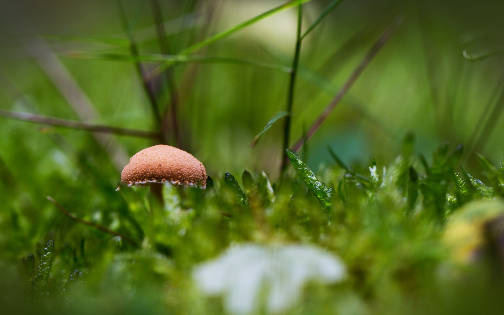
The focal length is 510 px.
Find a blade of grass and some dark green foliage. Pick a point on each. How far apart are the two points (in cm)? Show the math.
Blade of grass: pixel (176, 60), depth ≈ 12.5 cm
Dark green foliage: pixel (310, 179), depth ≈ 10.8 cm
Offset across the image ≈ 4.2 cm
Depth offset = 12.5 - 10.8 = 1.7 cm
Total distance = sqrt(offset across the image^2 + depth offset^2) = sqrt(4.2^2 + 1.7^2) = 4.5 cm
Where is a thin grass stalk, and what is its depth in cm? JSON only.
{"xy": [290, 90], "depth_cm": 12.3}
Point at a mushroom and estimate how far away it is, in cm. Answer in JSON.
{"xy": [163, 169], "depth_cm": 10.9}
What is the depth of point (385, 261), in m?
0.081
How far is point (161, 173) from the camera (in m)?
0.109
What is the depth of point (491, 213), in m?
0.082
